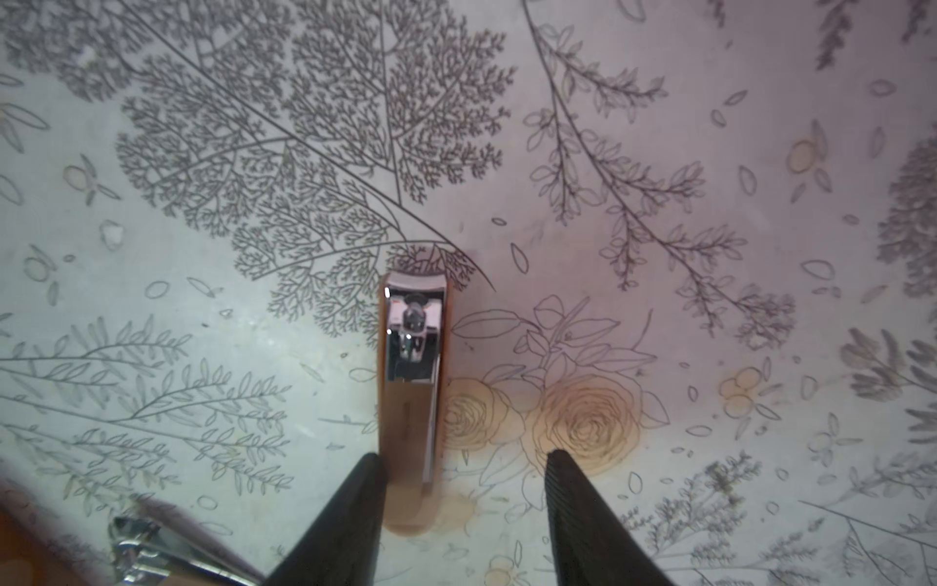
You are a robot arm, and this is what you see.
Do I correct left or right to get aligned with the long metal nail clipper at (410, 380)?
Answer: I'd say left.
The long metal nail clipper at (410, 380): how far above or below the gripper axis, as the wrist camera sees it, in cm?
Answer: Go 3.0 centimetres up.
